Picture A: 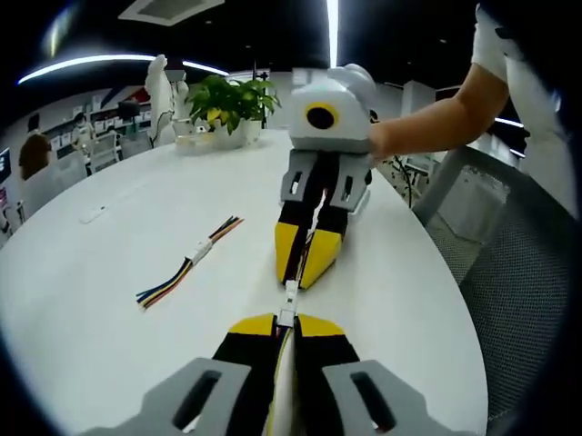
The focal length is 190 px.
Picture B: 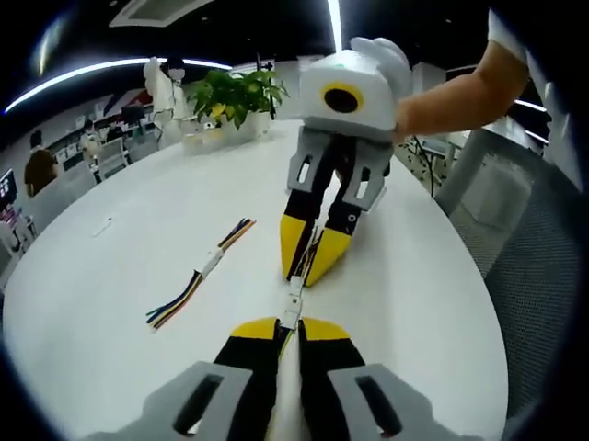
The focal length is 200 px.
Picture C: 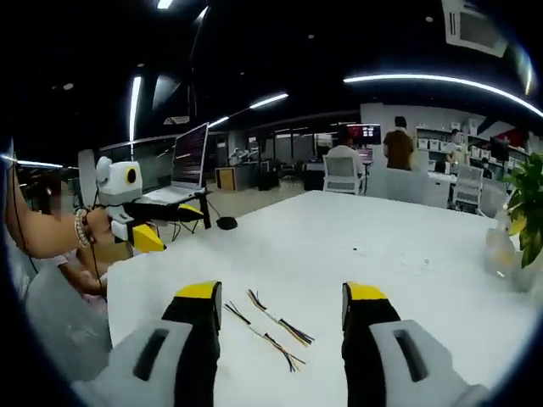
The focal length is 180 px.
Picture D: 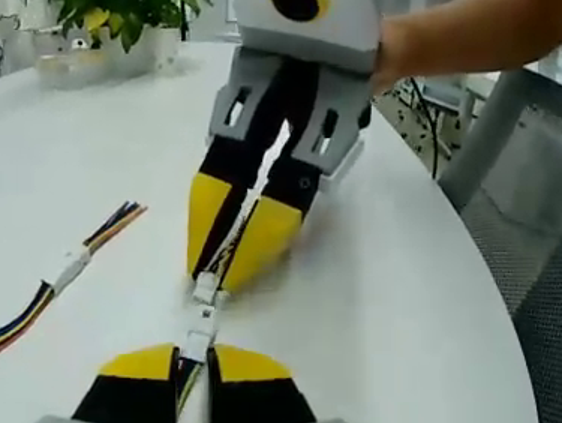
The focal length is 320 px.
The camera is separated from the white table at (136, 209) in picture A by 9.9 inches.
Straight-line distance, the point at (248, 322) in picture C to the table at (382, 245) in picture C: 16.0 inches.
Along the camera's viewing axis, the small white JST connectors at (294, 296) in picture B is 5.4 inches out.
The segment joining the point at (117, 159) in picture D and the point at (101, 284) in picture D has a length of 6.4 inches.
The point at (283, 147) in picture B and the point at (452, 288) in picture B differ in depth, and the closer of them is the point at (452, 288) in picture B.
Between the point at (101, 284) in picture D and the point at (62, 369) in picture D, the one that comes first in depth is the point at (62, 369) in picture D.
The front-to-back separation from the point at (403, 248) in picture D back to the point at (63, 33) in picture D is 12.7 inches.
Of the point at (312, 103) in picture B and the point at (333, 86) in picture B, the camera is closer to the point at (333, 86) in picture B.
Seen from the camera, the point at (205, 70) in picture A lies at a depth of 145.5 inches.
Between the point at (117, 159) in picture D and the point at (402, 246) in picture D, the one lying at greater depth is the point at (117, 159) in picture D.
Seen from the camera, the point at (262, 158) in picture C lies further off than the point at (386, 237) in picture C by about 194.7 inches.
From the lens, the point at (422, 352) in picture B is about 3.7 inches away.
